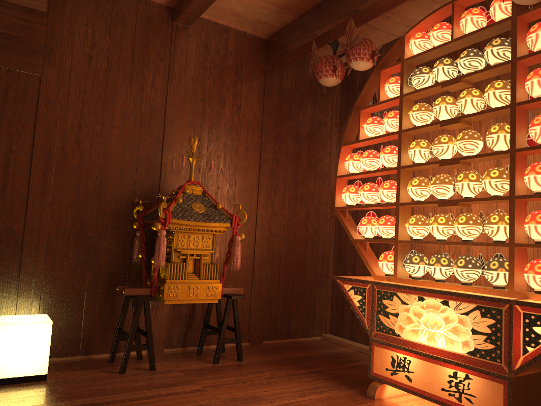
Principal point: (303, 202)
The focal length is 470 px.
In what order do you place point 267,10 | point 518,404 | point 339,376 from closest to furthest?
point 518,404, point 339,376, point 267,10

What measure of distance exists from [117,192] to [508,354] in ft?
8.45

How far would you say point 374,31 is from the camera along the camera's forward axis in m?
3.73

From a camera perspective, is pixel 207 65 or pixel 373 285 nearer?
pixel 373 285

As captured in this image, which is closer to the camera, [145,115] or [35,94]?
[35,94]

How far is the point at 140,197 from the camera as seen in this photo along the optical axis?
3.30m

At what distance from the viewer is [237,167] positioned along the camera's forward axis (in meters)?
3.73

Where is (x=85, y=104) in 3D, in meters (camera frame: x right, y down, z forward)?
(-1.46, -0.66, 3.12)

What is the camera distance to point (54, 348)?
9.68 ft

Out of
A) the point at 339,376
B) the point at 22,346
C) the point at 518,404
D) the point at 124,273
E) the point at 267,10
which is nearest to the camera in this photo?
the point at 518,404

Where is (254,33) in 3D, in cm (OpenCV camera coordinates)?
(-40, -141, 387)

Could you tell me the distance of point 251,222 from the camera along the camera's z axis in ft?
12.4

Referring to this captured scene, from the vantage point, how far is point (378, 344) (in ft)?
8.60

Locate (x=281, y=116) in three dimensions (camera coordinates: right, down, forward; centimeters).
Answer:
(-18, -74, 399)

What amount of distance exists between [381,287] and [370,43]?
4.75 ft

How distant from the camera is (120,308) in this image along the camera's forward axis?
3183 mm

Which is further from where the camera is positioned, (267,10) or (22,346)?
(267,10)

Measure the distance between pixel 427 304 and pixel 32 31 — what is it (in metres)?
2.90

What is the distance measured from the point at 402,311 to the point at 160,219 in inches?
59.0

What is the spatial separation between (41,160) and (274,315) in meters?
2.07

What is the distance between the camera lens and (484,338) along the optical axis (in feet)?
6.83

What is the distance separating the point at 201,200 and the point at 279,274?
113cm

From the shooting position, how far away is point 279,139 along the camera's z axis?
3970 millimetres
